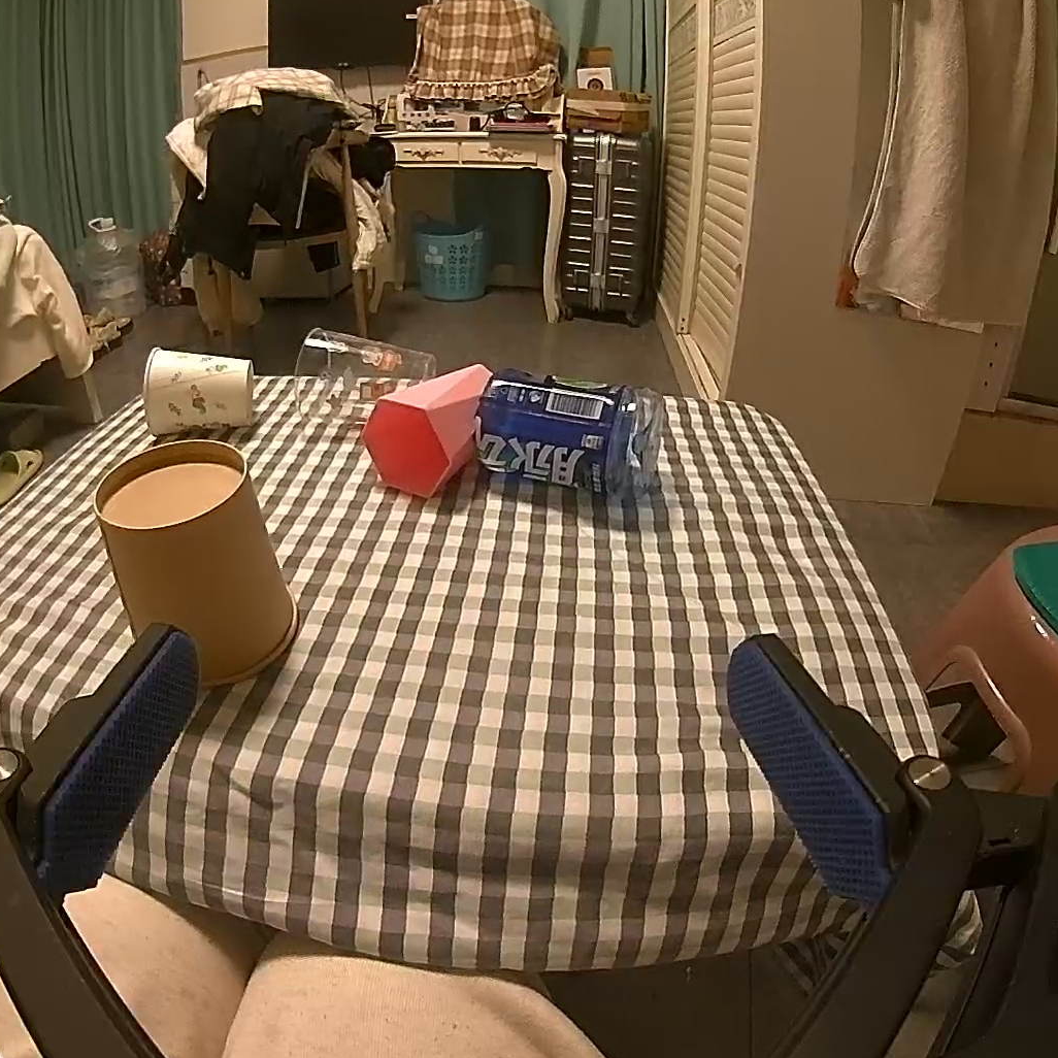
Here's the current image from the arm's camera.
Ignore everything else; how wide is the blue bottle at (571, 433)? -> about 6.5 cm
Measure longest side of the blue bottle at (571, 433). -> about 11.4 cm
